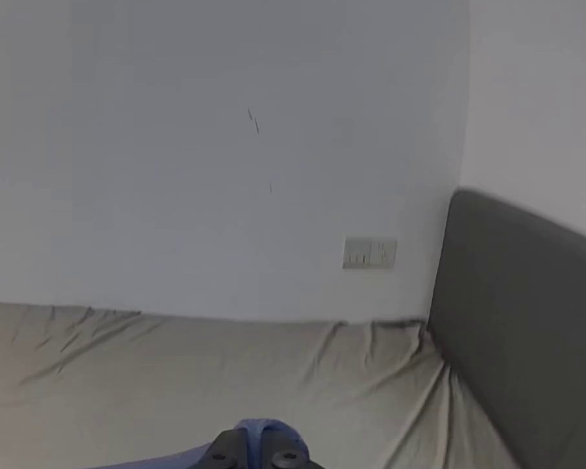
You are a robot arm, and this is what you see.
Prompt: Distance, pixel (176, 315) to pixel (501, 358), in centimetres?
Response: 101.8 cm.

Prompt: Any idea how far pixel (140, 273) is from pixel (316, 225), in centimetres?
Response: 60.8 cm.

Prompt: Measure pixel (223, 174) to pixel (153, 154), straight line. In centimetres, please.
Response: 22.9 cm.

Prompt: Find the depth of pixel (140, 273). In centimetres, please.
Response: 116.4 cm.

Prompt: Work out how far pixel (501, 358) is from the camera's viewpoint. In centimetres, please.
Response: 78.2 cm.

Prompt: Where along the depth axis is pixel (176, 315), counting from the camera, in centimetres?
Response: 121.5 cm.

